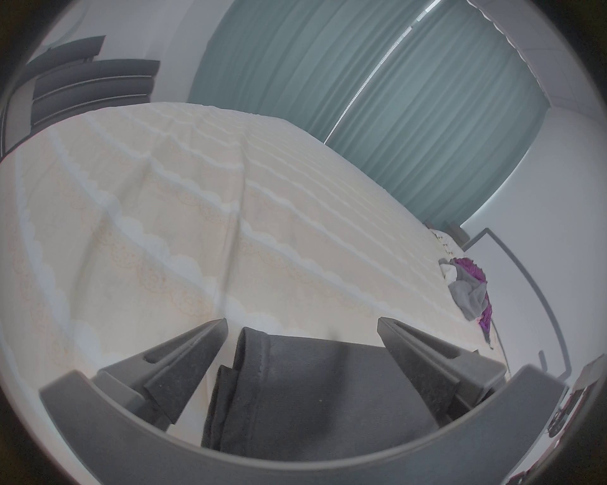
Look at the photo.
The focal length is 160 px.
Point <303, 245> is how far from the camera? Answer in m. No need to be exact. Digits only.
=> 0.19
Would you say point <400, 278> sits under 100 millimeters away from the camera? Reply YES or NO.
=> NO
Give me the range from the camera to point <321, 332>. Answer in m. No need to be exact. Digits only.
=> 0.13
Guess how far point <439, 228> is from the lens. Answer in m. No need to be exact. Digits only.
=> 1.55
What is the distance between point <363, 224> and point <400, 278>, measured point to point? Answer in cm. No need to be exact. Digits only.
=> 14
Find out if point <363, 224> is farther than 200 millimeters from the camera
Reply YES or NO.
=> YES
